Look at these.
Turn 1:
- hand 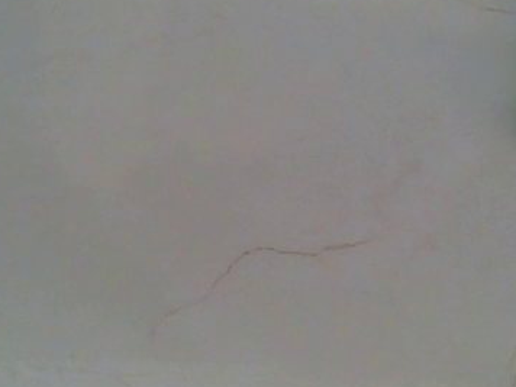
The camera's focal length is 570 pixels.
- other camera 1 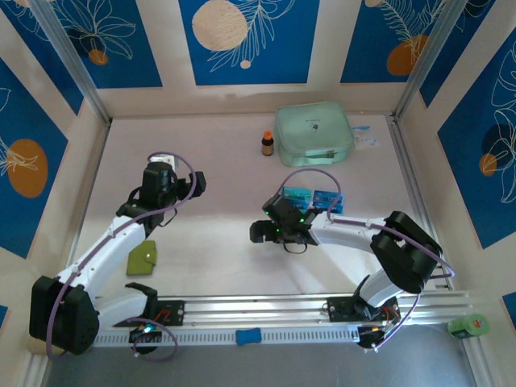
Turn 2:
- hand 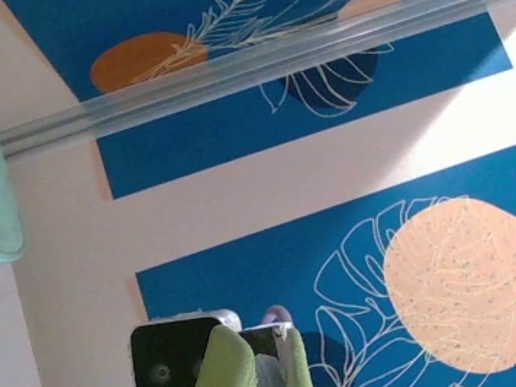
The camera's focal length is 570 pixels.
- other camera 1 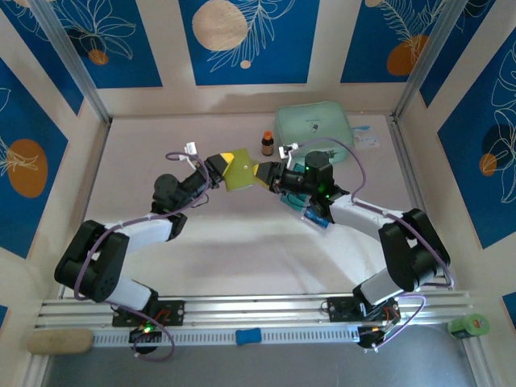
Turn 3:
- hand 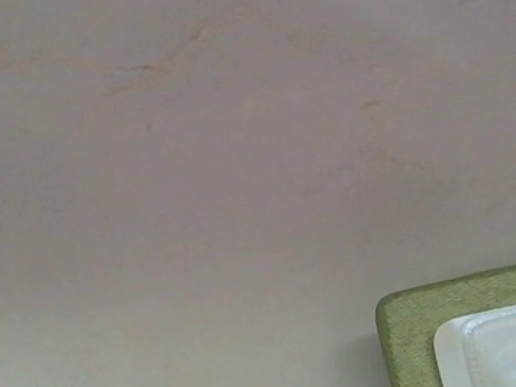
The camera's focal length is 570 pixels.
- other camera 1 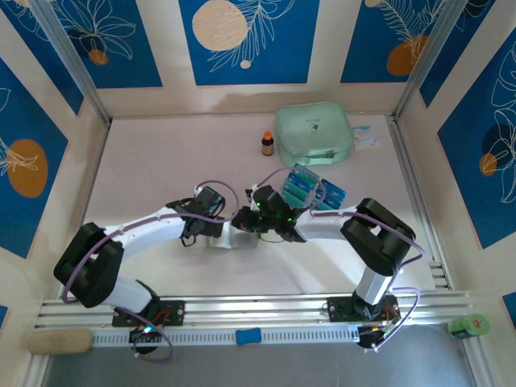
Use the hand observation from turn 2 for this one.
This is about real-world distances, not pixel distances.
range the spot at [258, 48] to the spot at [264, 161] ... 6.5 inches.
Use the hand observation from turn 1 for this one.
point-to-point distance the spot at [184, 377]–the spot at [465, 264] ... 6.8 inches.
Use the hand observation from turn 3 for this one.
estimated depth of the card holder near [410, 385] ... 4.2 inches.
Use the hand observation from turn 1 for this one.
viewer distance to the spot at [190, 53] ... 13.6 inches.
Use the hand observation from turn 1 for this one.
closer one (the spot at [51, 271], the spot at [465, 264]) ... The spot at [51, 271].
